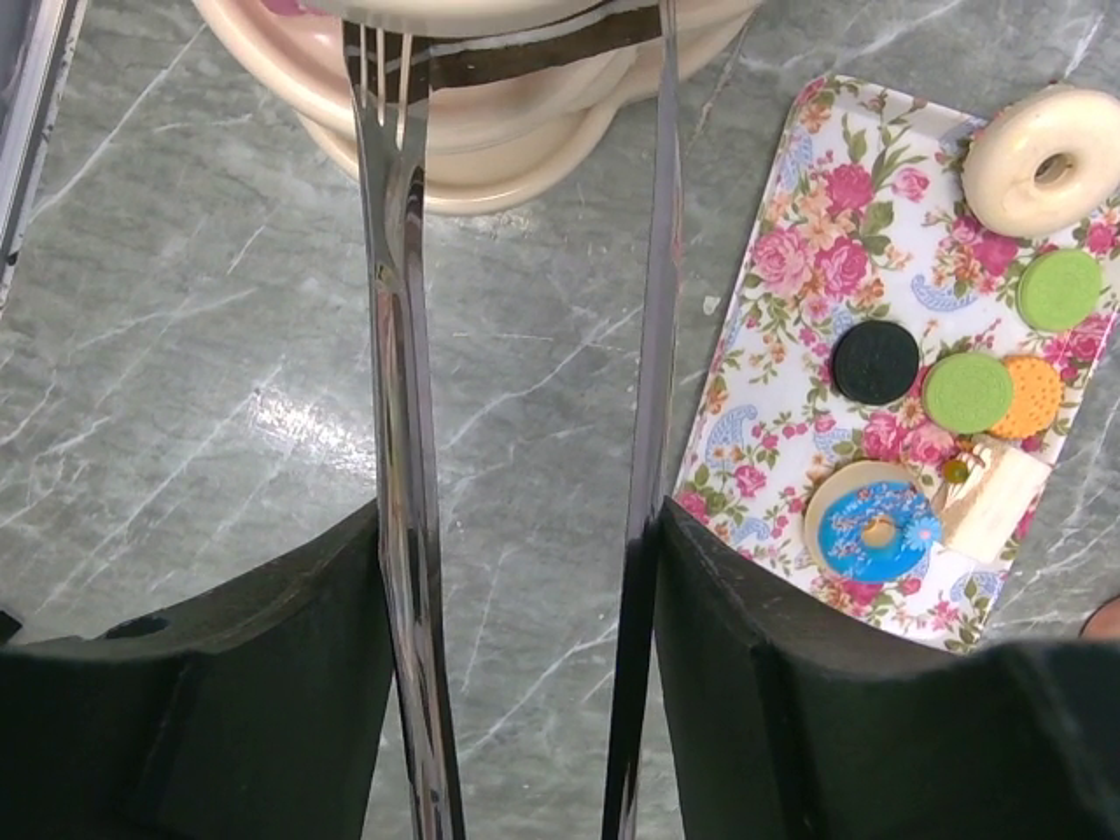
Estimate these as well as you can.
will need to grip the blue-iced doughnut near (x=896, y=503), how wide is it -> 0.062m
From the camera, how far is the orange biscuit near (x=1040, y=389)? -> 0.378m
Distance between the orange biscuit near (x=1040, y=389) and the floral tray near (x=865, y=231) please -> 0.136m
Give me the depth of the blue-iced doughnut near (x=896, y=503). -> 0.361m
